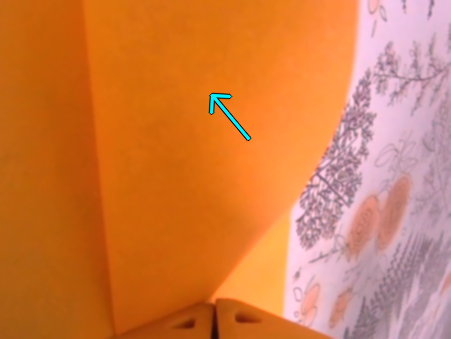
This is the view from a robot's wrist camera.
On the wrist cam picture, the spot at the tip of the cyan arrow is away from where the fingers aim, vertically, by 5 cm up.
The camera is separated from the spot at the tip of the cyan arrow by 7 cm.
